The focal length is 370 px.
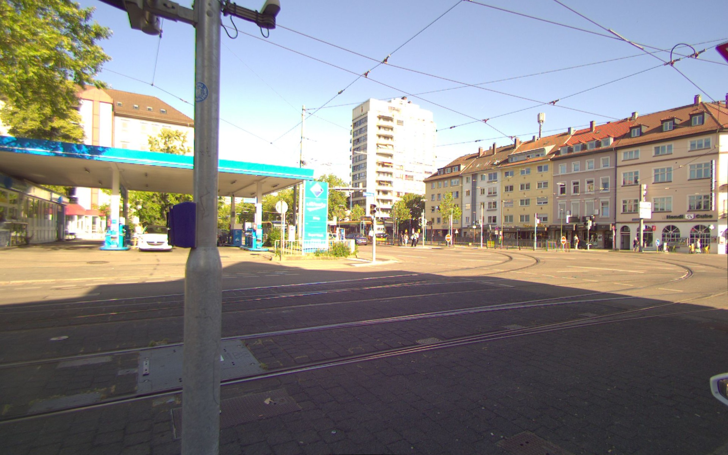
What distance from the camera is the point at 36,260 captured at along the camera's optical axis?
1438 centimetres

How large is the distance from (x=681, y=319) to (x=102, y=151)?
2280 centimetres

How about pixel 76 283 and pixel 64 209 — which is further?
pixel 64 209

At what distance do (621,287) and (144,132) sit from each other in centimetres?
6219

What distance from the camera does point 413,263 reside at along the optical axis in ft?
55.0

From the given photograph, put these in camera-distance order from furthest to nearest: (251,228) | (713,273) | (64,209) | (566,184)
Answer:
(566,184), (64,209), (251,228), (713,273)

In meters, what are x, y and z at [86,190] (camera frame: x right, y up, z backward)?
(-35.99, 4.89, -47.89)

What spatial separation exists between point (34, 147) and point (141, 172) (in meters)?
6.78

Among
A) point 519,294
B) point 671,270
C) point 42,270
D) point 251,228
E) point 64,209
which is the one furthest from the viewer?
point 64,209

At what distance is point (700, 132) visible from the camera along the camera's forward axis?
4632 cm

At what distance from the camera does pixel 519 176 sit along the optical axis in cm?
6873

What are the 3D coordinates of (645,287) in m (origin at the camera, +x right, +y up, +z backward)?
(7.27, -1.43, -9.75)

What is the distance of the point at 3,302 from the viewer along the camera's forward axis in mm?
6549

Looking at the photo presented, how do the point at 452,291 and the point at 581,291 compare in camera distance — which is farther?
the point at 581,291

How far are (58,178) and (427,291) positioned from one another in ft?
101

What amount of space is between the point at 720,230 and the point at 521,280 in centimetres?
5090

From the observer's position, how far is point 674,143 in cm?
4862

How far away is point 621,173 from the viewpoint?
54162mm

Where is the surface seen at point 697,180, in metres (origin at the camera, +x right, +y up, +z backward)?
(41.17, 5.93, -46.54)

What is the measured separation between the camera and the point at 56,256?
600 inches

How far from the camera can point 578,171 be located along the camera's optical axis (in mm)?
59420

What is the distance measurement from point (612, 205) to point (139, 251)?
59.9 m

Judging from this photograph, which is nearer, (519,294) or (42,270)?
(519,294)
